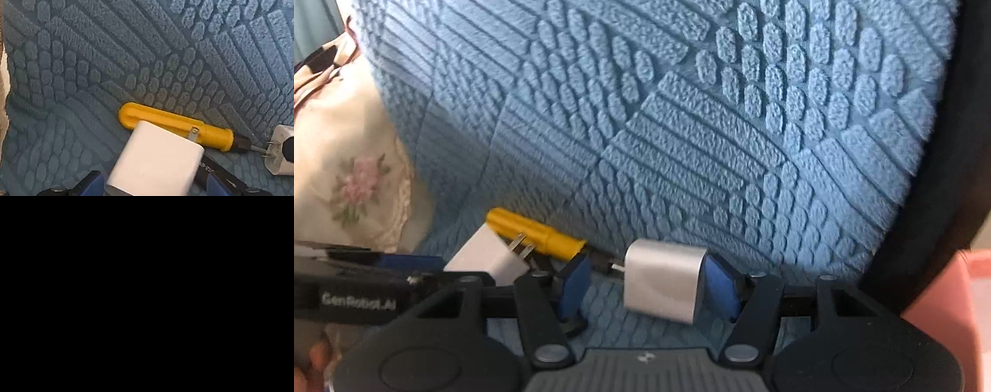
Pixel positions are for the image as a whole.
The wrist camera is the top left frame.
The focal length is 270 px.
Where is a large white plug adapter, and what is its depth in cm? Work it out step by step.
Pixel: (154, 171)
Opposite edges: (120, 155), (191, 185)
Size in the image = √((191 - 120)² + (185 - 155)²) = 77 px
Actual size ≈ 5.0 cm
Distance = focal length × actual size / size in the image = 270 × 5.0 / 77 = 17.5 cm
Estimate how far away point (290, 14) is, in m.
0.149
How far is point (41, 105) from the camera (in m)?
0.192
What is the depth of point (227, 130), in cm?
22.6
